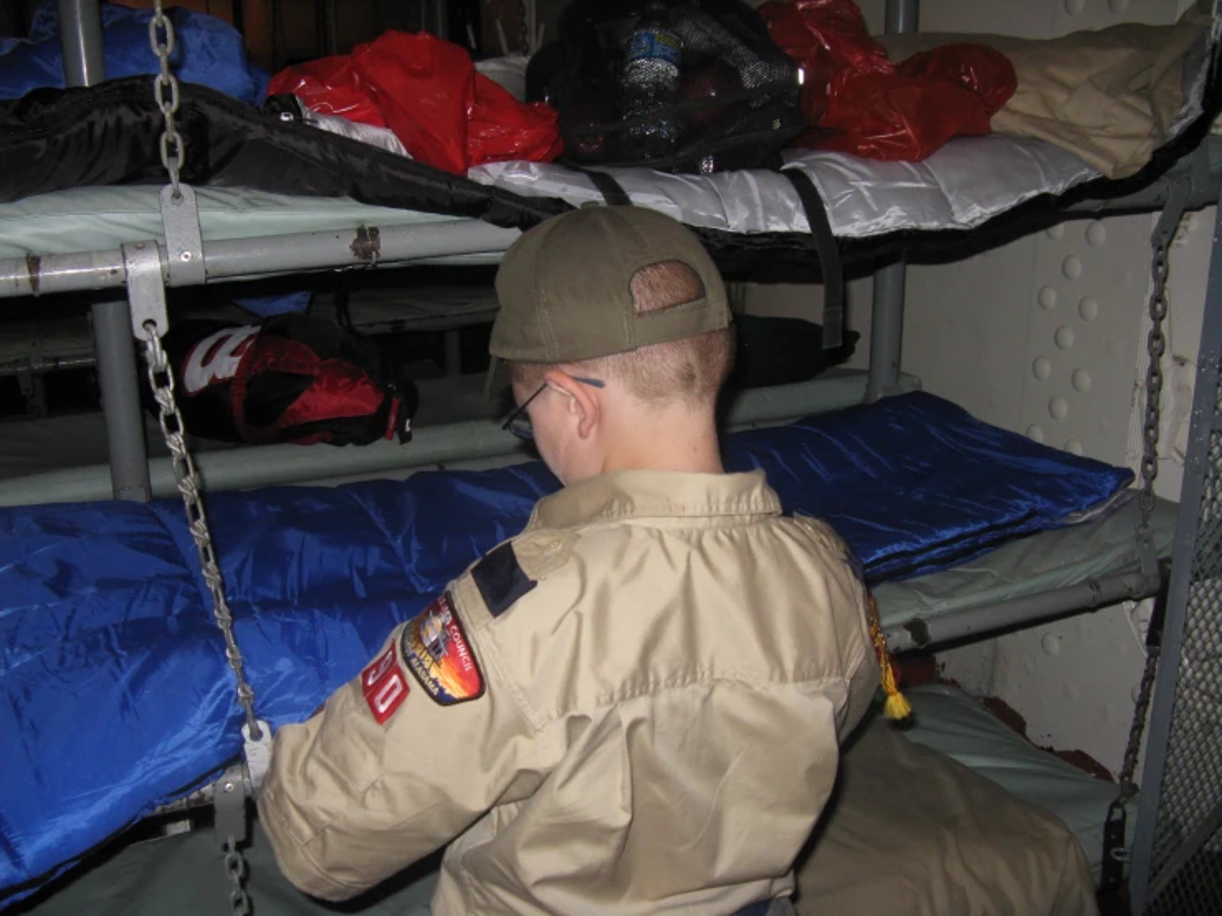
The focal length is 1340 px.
How long do you think the red plastic bag at (427, 101) is?

0.33 meters or so.

Is the metal pipe at (1016, 610) small enough across to fit a 0.016 meters opening?

nope

Which is the closer of the two, the red plastic bag at (427, 101) or the shirt sleeve at (397, 759)?

The shirt sleeve is in front.

how wide the shirt sleeve at (397, 759) is?

Close to 0.16 meters.

How far would I have to move to get from the yellow tassel cord at (887, 672) to the red plastic bag at (427, 101) in a straight line?

Around 0.81 meters.

